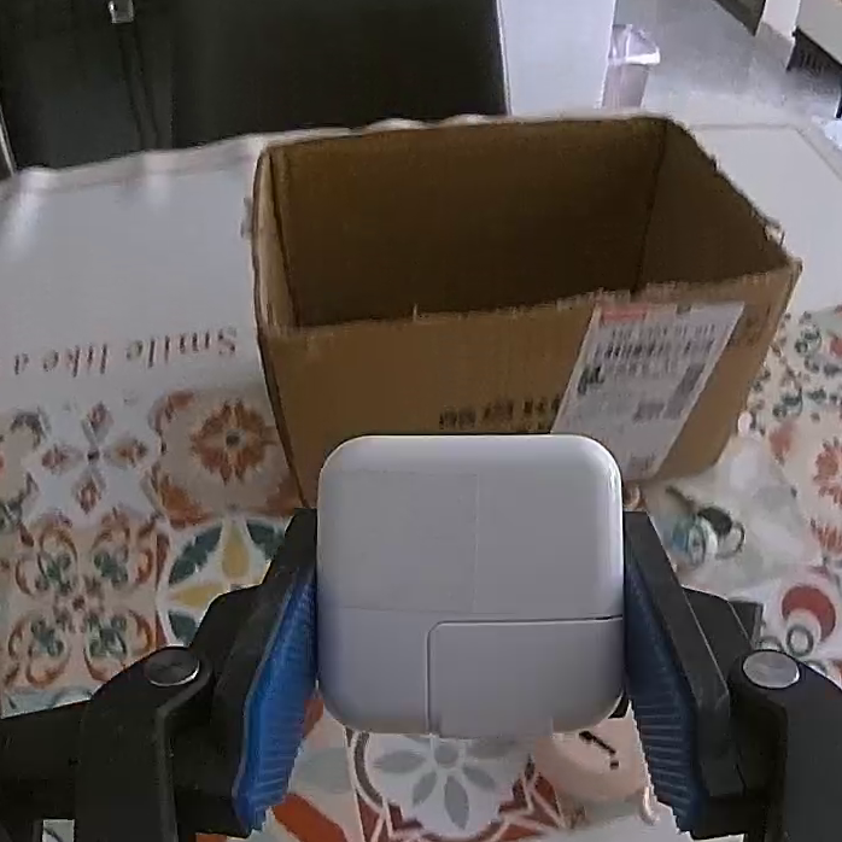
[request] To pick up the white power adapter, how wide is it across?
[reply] Around 38mm, I'd say.
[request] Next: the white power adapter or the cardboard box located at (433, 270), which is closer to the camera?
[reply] That's the white power adapter.
